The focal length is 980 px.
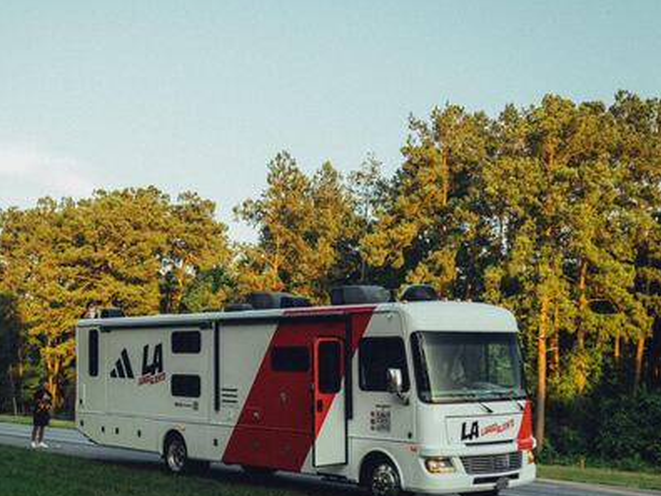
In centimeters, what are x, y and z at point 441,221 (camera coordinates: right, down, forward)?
(579, -140, 5211)

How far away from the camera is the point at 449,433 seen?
15.6m

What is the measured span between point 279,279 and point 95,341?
35371 millimetres

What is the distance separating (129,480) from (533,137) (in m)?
35.4

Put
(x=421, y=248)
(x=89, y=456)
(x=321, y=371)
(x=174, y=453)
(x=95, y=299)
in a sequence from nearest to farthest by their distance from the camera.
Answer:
(x=321, y=371) < (x=174, y=453) < (x=89, y=456) < (x=421, y=248) < (x=95, y=299)

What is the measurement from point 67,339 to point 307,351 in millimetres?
52985

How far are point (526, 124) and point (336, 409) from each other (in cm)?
3587

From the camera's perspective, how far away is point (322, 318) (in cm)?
1738

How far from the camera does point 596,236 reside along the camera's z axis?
45.2m

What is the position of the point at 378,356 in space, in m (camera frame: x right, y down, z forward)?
(0.78, 1.79, 16.42)

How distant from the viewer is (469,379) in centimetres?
1613

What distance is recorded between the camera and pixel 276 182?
198ft

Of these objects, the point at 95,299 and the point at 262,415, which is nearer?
the point at 262,415

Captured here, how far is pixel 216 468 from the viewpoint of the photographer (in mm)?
22750

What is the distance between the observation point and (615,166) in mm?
51254

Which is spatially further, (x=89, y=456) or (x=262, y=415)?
(x=89, y=456)

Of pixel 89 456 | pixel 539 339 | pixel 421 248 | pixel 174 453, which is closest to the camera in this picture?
pixel 174 453

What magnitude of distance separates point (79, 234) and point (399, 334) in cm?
5276

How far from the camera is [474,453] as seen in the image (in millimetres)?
15823

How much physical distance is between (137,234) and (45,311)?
797 centimetres

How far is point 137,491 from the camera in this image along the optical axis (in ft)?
55.3

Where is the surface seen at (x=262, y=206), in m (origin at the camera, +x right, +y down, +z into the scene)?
(-4.14, -2.55, 60.13)
